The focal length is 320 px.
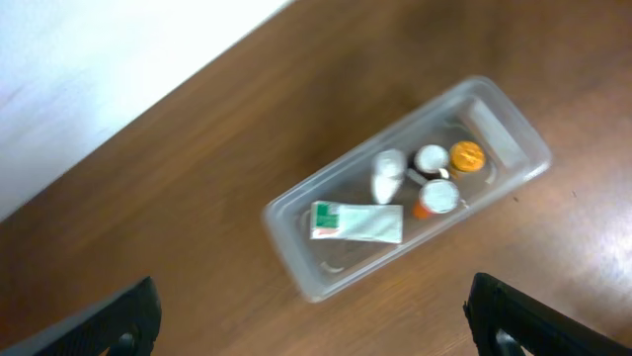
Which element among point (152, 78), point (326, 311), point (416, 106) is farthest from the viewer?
point (152, 78)

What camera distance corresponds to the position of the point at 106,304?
74mm

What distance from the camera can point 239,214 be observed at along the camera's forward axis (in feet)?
1.675

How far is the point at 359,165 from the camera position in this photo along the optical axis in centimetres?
45.3

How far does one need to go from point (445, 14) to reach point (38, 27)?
1.848 feet

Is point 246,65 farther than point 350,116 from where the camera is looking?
Yes

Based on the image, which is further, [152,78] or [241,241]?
[152,78]

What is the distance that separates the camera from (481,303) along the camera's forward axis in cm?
8.9

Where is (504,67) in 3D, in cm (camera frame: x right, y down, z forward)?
(27.7, -16.5, 47.2)

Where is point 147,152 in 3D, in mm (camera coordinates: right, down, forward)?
(-300, -46, 564)

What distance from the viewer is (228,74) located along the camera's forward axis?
0.563m

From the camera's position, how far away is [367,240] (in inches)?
17.24

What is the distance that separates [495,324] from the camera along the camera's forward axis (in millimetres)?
82

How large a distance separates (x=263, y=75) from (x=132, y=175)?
0.946ft

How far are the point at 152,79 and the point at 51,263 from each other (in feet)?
1.212

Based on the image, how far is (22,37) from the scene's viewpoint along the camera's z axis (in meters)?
0.387

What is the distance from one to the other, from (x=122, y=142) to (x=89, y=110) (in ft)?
0.256
